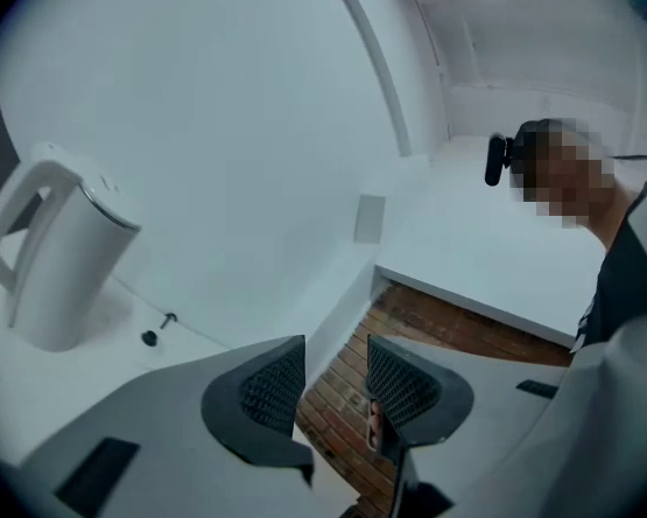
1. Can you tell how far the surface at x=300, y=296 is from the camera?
29.1 inches
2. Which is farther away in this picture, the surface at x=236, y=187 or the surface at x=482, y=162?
The surface at x=482, y=162
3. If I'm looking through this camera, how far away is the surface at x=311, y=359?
25.8 inches
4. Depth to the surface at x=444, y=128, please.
43.8 inches
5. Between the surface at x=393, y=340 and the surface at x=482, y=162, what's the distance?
56.7 inches
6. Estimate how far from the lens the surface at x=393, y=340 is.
3.3 inches
